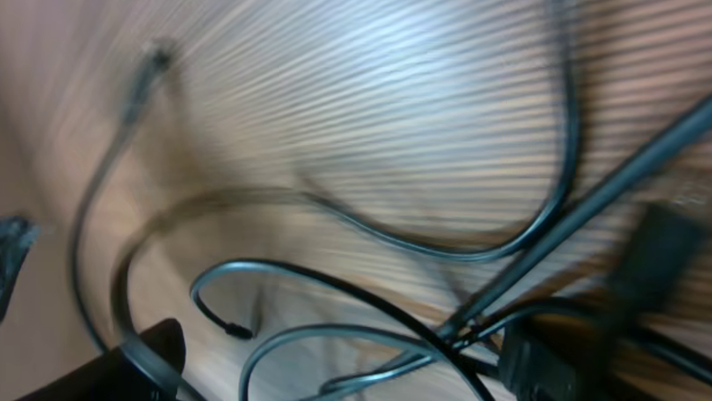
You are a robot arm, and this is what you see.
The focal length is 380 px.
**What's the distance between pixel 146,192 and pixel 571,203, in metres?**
About 0.250m.

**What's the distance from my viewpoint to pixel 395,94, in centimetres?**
About 9.5cm.

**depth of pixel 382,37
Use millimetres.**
About 91mm.

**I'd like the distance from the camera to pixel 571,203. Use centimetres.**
About 7.7cm.

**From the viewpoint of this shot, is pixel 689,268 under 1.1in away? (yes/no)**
No.

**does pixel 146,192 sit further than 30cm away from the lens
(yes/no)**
No.

